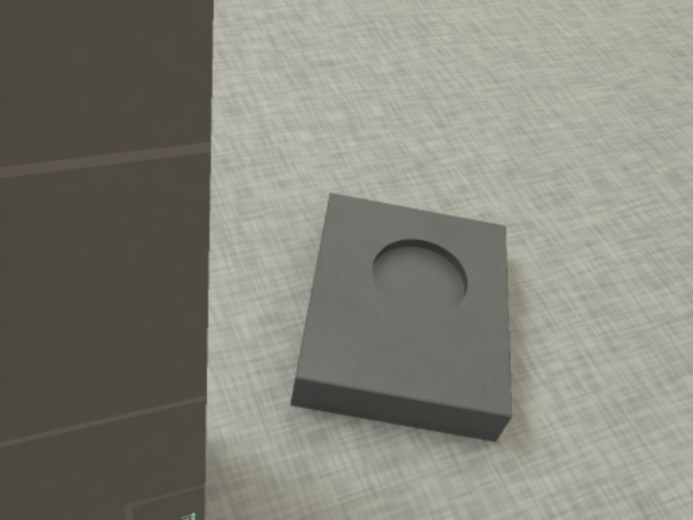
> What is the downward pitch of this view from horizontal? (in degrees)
49
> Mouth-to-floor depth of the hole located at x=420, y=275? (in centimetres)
0.4
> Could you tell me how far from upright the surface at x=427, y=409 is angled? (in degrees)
0
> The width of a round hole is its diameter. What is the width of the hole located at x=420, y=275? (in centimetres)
3.3
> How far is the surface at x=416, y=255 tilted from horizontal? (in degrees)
1
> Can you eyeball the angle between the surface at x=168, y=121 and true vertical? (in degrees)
0
